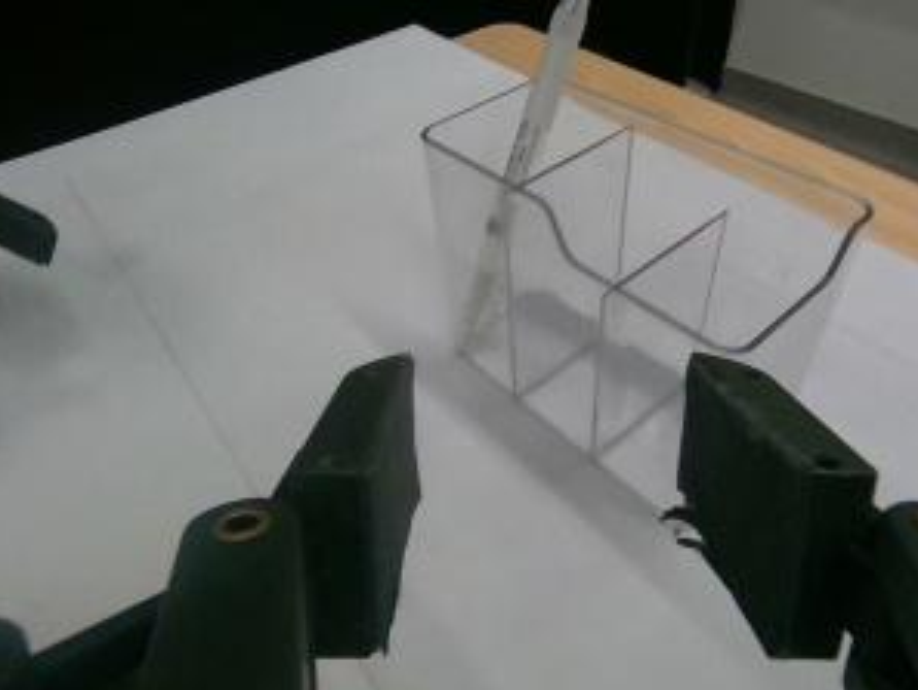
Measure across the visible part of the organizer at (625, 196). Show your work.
Actual span ≈ 13.1 cm
Opposite edges: (436, 216), (804, 370)
Span in the image = sqrt((804 - 436)^2 + (370 - 216)^2) = 399 px
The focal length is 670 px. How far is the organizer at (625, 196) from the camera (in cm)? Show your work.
Depth = focal length * actual span / span in the image = 670 * 13.1 / 399 = 22.0 cm
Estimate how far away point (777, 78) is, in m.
1.698
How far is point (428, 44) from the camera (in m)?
0.531
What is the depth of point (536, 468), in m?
0.248
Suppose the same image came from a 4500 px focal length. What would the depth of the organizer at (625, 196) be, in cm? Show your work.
Depth = focal length * actual span / span in the image = 4500 * 13.1 / 399 = 147.7 cm
